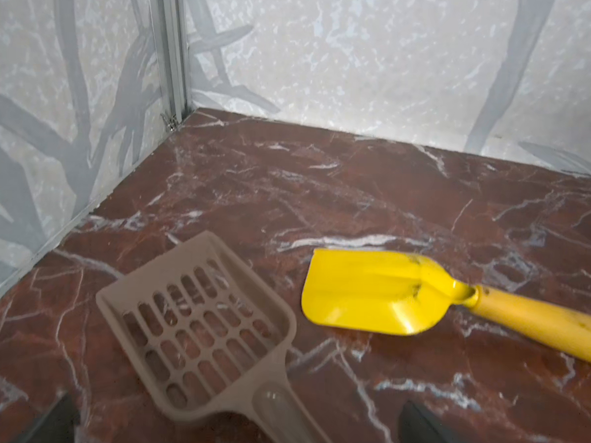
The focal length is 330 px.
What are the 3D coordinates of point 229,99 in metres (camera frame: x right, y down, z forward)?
(-0.098, -0.164, 0.472)

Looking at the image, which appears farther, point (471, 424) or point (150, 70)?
point (150, 70)

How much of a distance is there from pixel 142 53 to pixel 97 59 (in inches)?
3.26

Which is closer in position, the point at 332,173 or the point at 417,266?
the point at 417,266

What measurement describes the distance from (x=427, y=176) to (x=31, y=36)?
0.387 metres

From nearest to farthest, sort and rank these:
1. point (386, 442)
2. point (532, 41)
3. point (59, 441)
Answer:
point (59, 441)
point (386, 442)
point (532, 41)

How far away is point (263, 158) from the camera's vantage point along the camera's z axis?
365 millimetres

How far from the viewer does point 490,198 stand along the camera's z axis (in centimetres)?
35.4

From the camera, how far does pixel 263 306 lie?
0.213 meters

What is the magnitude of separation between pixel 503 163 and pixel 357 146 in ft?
0.506

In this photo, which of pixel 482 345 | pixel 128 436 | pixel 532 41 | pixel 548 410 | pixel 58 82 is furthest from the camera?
pixel 532 41

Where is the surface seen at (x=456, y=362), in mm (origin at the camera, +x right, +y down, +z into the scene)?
(94, 80, 219)

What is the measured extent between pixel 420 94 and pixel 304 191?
204mm

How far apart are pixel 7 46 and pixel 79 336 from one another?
0.730ft

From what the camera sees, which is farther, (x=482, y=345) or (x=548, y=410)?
(x=482, y=345)

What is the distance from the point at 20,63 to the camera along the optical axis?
0.794ft

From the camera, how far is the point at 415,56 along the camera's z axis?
410 mm

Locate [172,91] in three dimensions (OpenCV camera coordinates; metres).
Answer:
(-0.174, -0.171, 0.447)

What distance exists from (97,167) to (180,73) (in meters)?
0.167

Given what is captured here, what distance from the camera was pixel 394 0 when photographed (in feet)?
1.259

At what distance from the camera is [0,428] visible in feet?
0.472

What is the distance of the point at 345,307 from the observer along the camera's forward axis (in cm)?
21.9

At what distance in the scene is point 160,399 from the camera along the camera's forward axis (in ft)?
0.489
